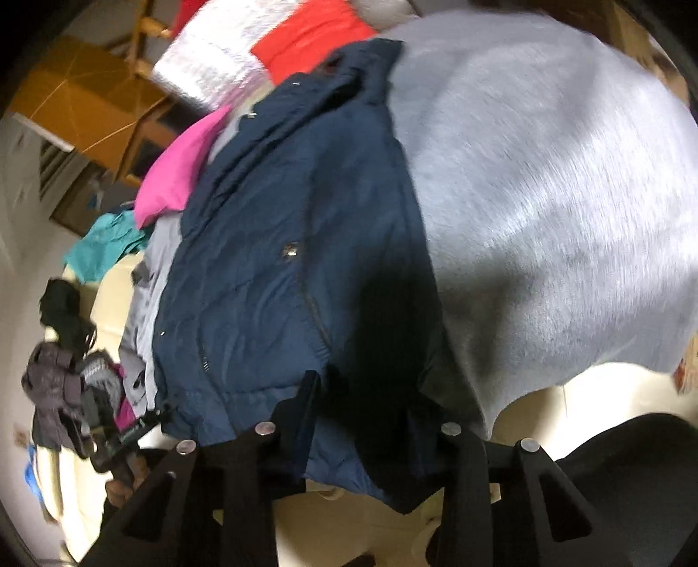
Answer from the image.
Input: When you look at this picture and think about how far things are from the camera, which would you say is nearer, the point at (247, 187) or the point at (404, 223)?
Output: The point at (404, 223)
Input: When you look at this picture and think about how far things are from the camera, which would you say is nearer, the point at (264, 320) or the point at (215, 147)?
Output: The point at (264, 320)
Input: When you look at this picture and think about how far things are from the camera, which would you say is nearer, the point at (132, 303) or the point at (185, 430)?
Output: The point at (185, 430)
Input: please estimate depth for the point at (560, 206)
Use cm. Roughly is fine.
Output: 9 cm
